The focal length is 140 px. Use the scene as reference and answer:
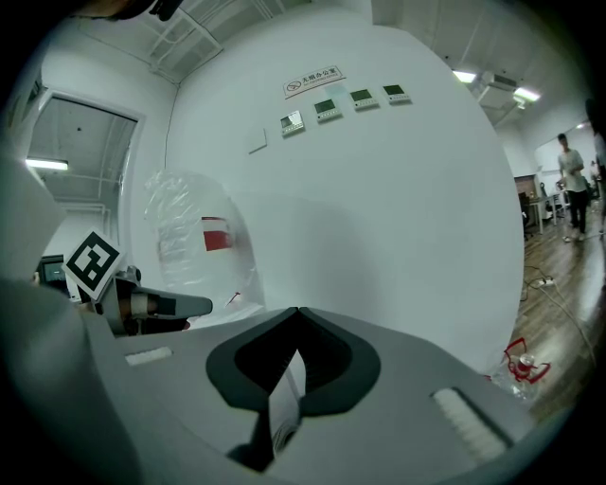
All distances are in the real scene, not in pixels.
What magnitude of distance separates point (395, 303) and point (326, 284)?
21.3cm

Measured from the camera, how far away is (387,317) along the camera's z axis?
36.0 cm

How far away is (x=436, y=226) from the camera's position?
30.5 centimetres

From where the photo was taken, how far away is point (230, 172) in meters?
0.516

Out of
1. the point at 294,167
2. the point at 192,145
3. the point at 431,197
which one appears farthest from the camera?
the point at 192,145

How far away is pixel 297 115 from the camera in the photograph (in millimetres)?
406

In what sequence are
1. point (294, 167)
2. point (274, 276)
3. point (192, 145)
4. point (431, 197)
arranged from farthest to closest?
point (192, 145) > point (274, 276) > point (294, 167) > point (431, 197)

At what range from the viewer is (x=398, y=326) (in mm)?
349

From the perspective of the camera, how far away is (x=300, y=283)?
445mm

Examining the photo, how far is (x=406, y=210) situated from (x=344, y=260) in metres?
0.220

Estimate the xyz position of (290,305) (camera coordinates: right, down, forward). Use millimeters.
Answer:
(-44, 220, 460)

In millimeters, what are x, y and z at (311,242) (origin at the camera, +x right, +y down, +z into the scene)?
(24, 7, 426)

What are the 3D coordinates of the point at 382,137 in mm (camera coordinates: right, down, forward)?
(231, -301, 334)

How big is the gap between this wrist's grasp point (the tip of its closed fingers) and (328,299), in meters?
0.347

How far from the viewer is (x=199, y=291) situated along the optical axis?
0.329 metres

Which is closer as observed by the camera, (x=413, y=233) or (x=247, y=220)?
(x=413, y=233)

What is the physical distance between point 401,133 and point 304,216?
15.50 inches

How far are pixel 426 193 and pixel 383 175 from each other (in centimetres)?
12.9

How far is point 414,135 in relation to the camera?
300 millimetres

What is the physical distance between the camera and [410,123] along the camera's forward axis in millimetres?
297

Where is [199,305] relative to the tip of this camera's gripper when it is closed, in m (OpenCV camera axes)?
(-0.121, 0.027, 0.038)

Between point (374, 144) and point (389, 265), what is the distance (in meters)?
0.349

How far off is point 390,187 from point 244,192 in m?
0.482

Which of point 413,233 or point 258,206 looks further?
point 258,206

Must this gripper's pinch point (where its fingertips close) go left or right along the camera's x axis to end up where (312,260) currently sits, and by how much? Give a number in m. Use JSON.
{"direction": "right", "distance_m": 0.037}

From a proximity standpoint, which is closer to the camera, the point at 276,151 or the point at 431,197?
the point at 431,197

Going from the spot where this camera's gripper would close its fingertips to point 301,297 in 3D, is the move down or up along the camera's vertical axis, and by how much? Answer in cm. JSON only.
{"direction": "down", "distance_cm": 13.3}
